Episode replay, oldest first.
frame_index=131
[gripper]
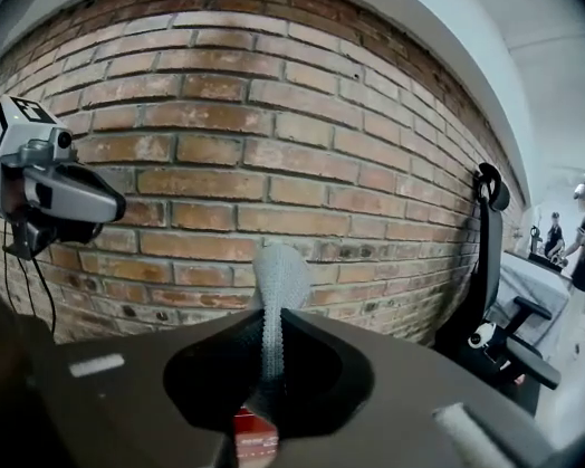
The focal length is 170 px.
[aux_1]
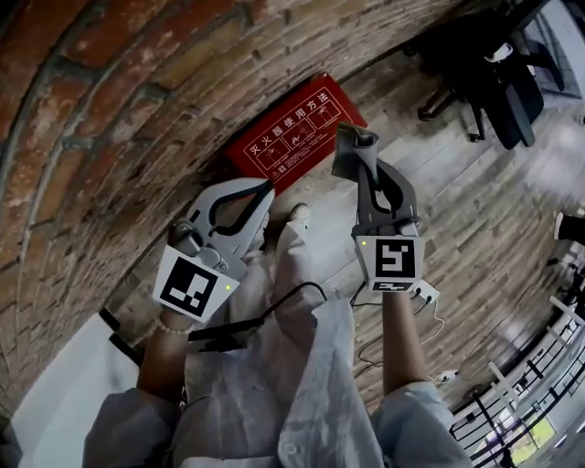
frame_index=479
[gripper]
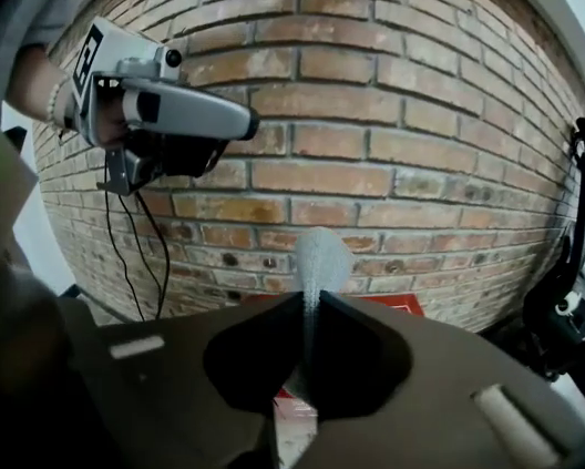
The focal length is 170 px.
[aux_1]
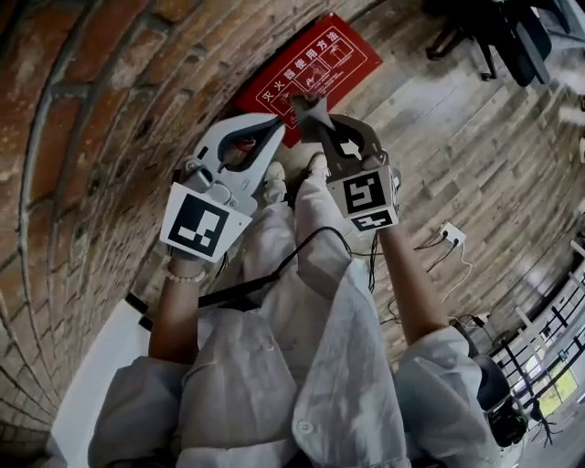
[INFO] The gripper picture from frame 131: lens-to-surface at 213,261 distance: 0.306 metres.
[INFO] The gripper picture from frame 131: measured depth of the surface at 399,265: 0.465 metres.
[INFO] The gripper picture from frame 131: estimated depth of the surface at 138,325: 0.287 metres.
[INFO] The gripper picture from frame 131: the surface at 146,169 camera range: 0.223 metres.
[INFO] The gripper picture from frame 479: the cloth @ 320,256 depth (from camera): 0.104 metres.
